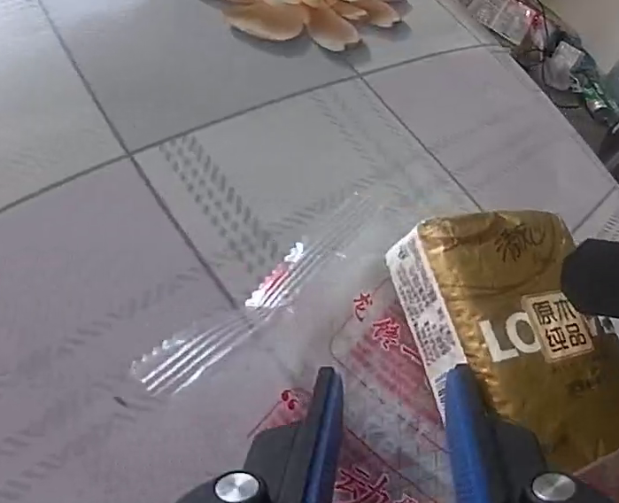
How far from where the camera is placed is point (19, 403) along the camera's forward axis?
10.8 centimetres

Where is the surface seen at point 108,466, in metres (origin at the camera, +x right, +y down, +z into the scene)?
(-0.046, 0.047, 0.109)

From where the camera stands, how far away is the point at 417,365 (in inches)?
5.89

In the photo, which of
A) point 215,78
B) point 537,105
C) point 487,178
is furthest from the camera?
point 537,105

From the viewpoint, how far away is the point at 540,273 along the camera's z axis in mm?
136

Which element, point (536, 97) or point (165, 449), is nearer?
point (165, 449)

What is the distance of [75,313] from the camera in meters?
0.12

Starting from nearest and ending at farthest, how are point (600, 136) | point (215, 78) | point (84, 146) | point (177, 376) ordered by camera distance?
point (177, 376) < point (84, 146) < point (215, 78) < point (600, 136)

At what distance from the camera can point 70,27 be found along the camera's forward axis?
0.558 ft

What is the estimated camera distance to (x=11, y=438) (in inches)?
4.06

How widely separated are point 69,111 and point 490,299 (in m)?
0.13

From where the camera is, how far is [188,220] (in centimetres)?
14.9

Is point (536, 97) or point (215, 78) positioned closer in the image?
point (215, 78)

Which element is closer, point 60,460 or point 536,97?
point 60,460

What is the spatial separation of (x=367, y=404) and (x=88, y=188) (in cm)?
9.5

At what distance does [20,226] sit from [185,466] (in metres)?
0.07

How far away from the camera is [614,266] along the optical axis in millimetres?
115

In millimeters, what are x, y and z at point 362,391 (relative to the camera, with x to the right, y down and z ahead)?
(13, 37, 140)

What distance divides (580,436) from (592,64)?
166.7 centimetres

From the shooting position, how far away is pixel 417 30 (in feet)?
0.81

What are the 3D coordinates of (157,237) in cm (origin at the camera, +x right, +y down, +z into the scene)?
(-4.1, -0.4, 14.2)

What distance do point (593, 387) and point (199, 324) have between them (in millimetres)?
100

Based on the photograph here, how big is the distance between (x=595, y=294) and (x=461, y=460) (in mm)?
58
